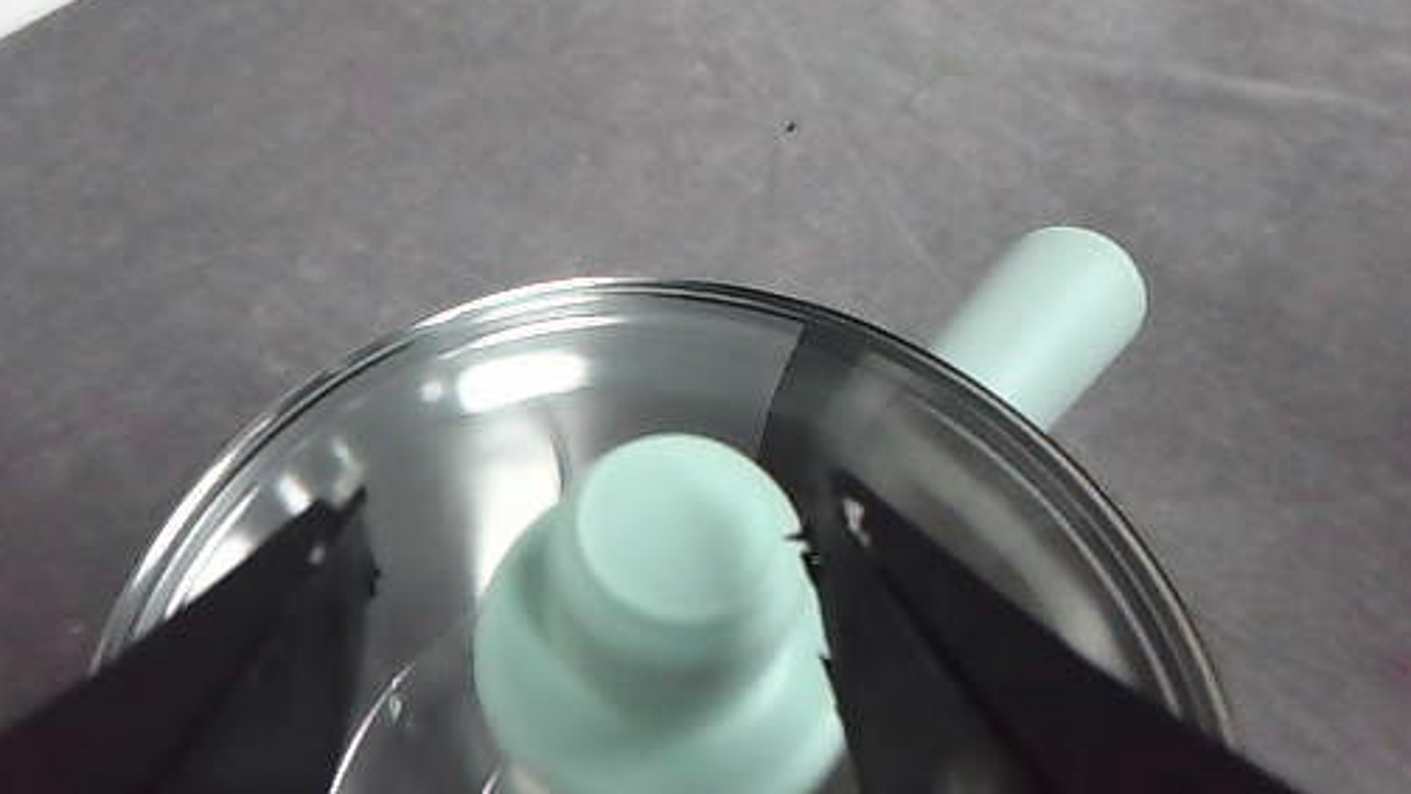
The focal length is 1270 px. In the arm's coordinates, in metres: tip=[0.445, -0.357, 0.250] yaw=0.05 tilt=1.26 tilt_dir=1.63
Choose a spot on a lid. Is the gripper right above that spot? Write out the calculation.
Lid: pixel (469, 419)
Going straight down, the gripper lands at: (618, 758)
Gap right in the picture ≈ -0.026 m
Gap up in the picture ≈ 0.081 m
Picture right, in the arm's axes = (cos(yaw), sin(yaw)) = (cos(0.05), sin(0.05)) = (0.999, 0.050)
Picture up, in the arm's axes = (-sin(yaw), cos(yaw)) = (-0.050, 0.999)
Move = gap right · picture right + gap up · picture up = -0.026 · (0.999, 0.050) + 0.081 · (-0.050, 0.999) = (-0.030, 0.080) m
Goal = tip + move = (0.445, -0.357) + (-0.030, 0.080) = (0.415, -0.277) m
Length of the move = √((-0.030)² + 0.080²) = 0.085 m
Lined up (within 0.02 m)? 0.085 ≥ 0.02, so no
